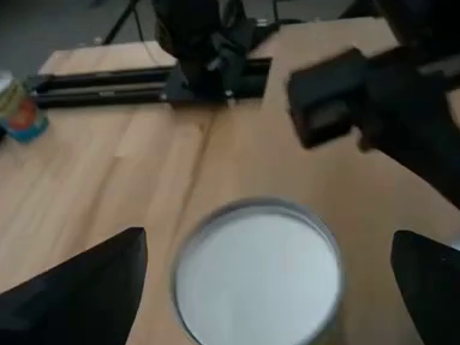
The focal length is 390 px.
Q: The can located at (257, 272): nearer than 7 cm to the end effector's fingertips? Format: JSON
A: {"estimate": true}
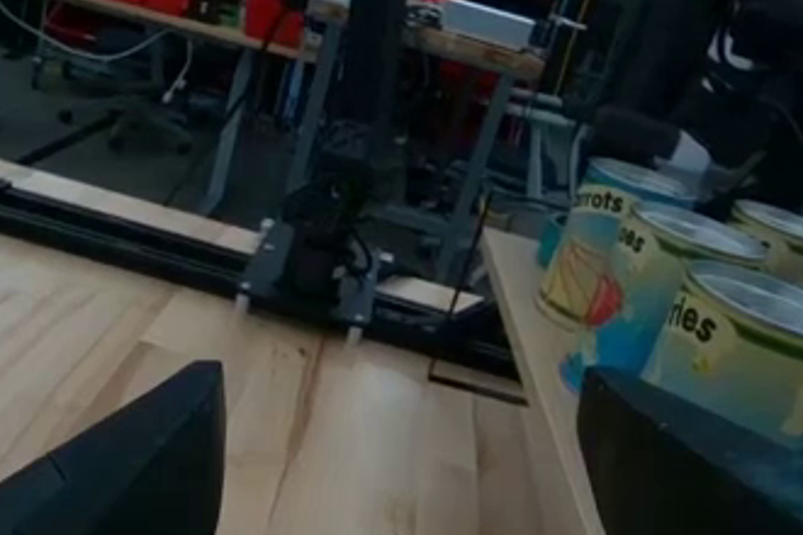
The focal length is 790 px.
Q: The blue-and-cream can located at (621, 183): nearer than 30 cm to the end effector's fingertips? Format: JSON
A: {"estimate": false}
